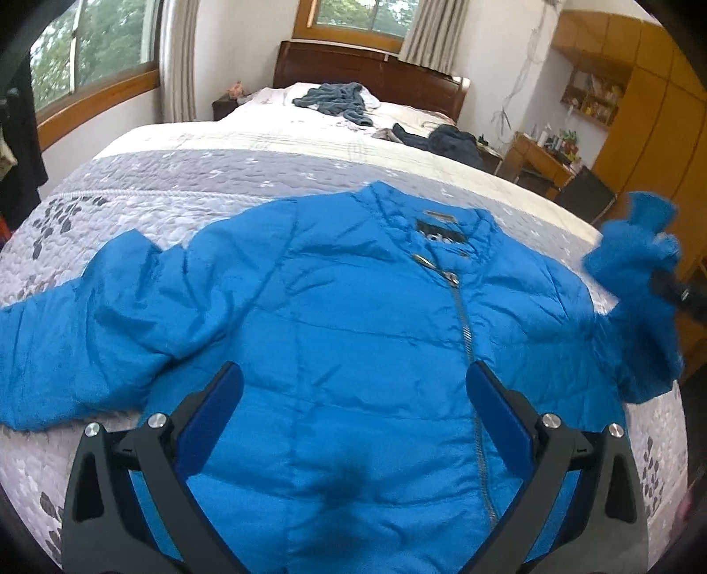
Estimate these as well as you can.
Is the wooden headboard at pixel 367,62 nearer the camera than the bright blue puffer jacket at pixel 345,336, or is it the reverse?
The bright blue puffer jacket
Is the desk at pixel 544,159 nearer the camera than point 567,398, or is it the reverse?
Point 567,398
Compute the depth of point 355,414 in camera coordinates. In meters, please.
Approx. 0.158 m
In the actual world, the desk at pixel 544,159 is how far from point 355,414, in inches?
Approx. 105.5 in
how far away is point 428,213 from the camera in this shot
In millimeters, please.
Approx. 328 mm
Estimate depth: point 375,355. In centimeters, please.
Approx. 19.1 cm
